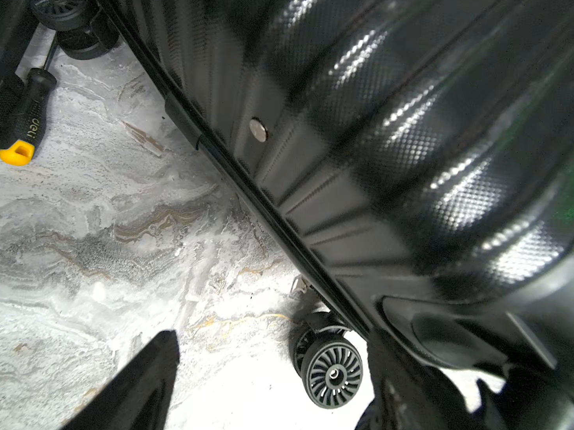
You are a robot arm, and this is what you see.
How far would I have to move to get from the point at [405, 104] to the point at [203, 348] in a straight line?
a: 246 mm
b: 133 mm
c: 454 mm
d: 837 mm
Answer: a
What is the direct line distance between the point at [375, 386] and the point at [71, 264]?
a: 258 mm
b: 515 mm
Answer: a
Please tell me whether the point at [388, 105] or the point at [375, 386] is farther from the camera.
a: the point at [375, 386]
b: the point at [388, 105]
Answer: a
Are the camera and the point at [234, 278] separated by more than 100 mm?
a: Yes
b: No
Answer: a
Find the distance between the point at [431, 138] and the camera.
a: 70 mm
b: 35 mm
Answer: a
